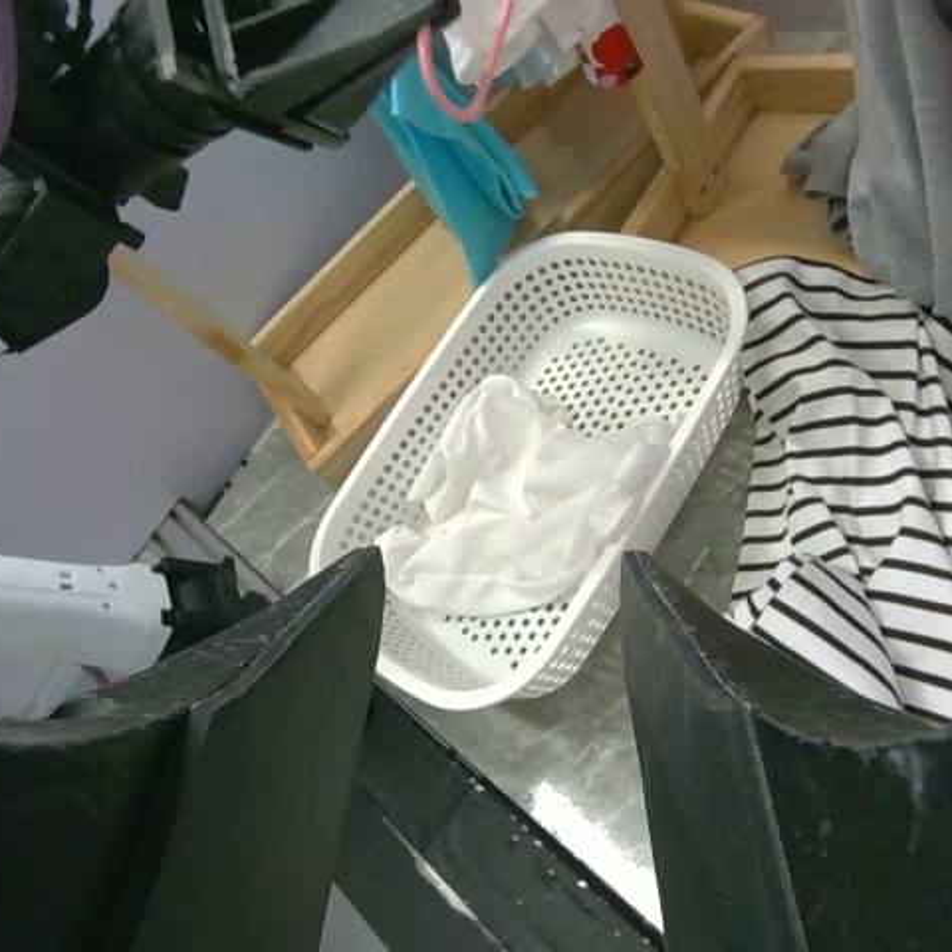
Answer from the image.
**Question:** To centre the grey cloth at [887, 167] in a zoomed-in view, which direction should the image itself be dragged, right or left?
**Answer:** left

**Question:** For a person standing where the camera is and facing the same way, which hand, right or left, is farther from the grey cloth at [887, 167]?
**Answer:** left

